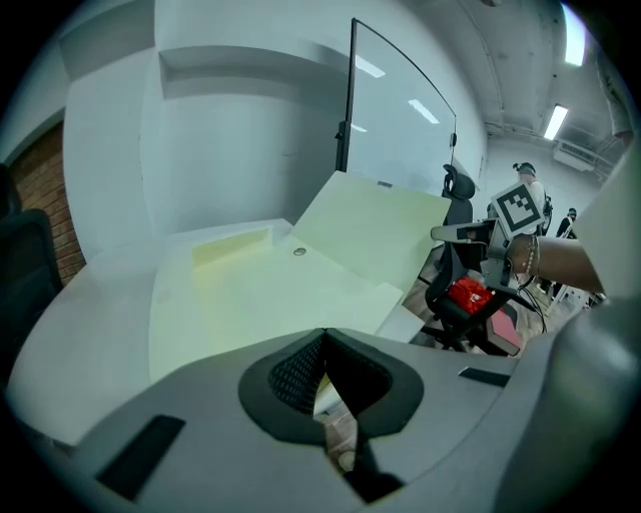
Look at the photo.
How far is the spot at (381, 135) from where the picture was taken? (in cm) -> 52.0
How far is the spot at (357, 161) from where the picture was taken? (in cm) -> 52.7
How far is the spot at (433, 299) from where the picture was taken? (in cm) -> 71.0
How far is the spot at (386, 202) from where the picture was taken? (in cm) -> 31.5
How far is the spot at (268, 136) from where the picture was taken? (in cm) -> 57.1
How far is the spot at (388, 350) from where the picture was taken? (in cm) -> 6.8
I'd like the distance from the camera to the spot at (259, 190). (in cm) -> 67.0
